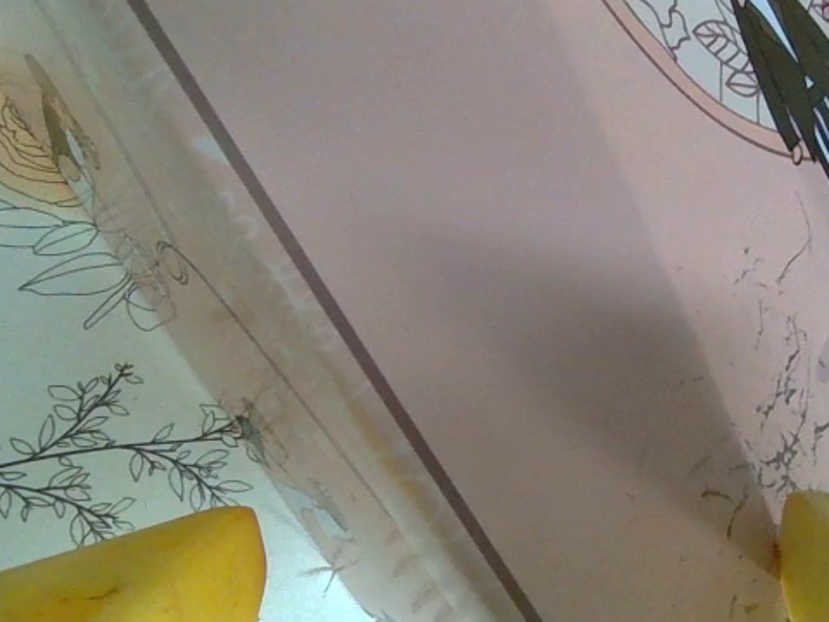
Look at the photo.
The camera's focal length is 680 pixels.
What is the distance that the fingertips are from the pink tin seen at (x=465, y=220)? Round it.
Around 5 centimeters to the pink tin seen at (x=465, y=220).
